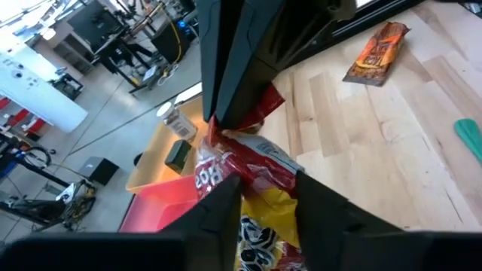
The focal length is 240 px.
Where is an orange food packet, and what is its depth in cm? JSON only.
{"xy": [367, 72], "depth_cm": 42.6}
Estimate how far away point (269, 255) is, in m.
0.101
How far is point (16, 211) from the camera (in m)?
2.608
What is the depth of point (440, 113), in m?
0.315
